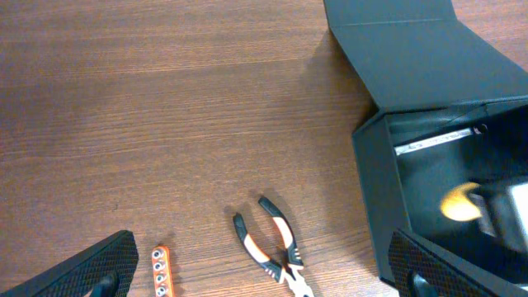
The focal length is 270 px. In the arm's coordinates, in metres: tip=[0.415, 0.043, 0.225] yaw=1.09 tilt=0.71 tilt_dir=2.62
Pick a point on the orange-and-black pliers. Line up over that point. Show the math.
Orange-and-black pliers: at (281, 272)
Where the gripper would land: (255, 226)
Gap right in the image ≈ 0.029 m
Gap up in the image ≈ -0.049 m
Image right, in the arm's axes = (cos(yaw), sin(yaw)) = (cos(1.09), sin(1.09)) = (0.462, 0.887)
Image up, in the arm's axes = (-sin(yaw), cos(yaw)) = (-0.887, 0.462)
Move = gap right * image right + gap up * image up = 0.029 * (0.462, 0.887) + (-0.049) * (-0.887, 0.462) = (0.057, 0.003) m
Target = tip + move = (0.415, 0.043) + (0.057, 0.003) = (0.472, 0.046) m
Distance to move = sqrt(0.057^2 + 0.003^2) = 0.057 m
Already lined up (within 0.02 m)? 0.057 >= 0.02, so no
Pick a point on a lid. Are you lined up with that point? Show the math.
Lid: at (427, 66)
Where the gripper would land: (255, 226)
Gap right in the image ≈ 0.209 m
Gap up in the image ≈ 0.195 m
Image right, in the arm's axes = (cos(yaw), sin(yaw)) = (cos(1.09), sin(1.09)) = (0.462, 0.887)
Image up, in the arm's axes = (-sin(yaw), cos(yaw)) = (-0.887, 0.462)
Move = gap right * image right + gap up * image up = 0.209 * (0.462, 0.887) + 0.195 * (-0.887, 0.462) = (-0.076, 0.275) m
Target = tip + move = (0.415, 0.043) + (-0.076, 0.275) = (0.339, 0.318) m
Distance to move = sqrt((-0.076)^2 + 0.275^2) = 0.285 m
Lined up (within 0.02 m)? 0.285 >= 0.02, so no
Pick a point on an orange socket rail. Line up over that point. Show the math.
Orange socket rail: at (162, 252)
Where the gripper would land: (255, 226)
Gap right in the image ≈ -0.105 m
Gap up in the image ≈ -0.031 m
Image right, in the arm's axes = (cos(yaw), sin(yaw)) = (cos(1.09), sin(1.09)) = (0.462, 0.887)
Image up, in the arm's axes = (-sin(yaw), cos(yaw)) = (-0.887, 0.462)
Move = gap right * image right + gap up * image up = -0.105 * (0.462, 0.887) + (-0.031) * (-0.887, 0.462) = (-0.021, -0.107) m
Target = tip + move = (0.415, 0.043) + (-0.021, -0.107) = (0.394, -0.064) m
Distance to move = sqrt((-0.021)^2 + (-0.107)^2) = 0.109 m
Already lined up (within 0.02 m)? 0.109 >= 0.02, so no
